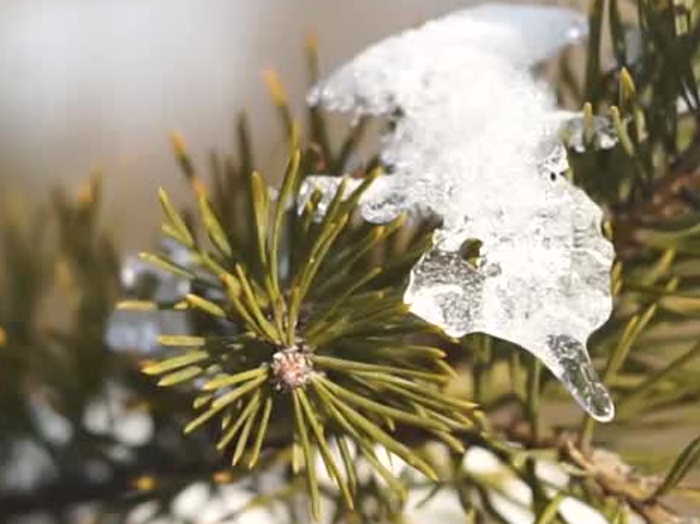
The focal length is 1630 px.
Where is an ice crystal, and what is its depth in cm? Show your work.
Pixel: (489, 184)
Endpoints: (427, 23), (597, 418)
Span in pixels = sqrt((597 - 427)^2 + (418 - 23)^2) = 430 px
Physical span: about 7.0 cm
Distance from the camera = focal length * physical span / span in pixels = 1630 * 7.0 / 430 = 26.5 cm
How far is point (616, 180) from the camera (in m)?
0.288
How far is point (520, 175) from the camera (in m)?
0.265
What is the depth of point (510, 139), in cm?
27.1
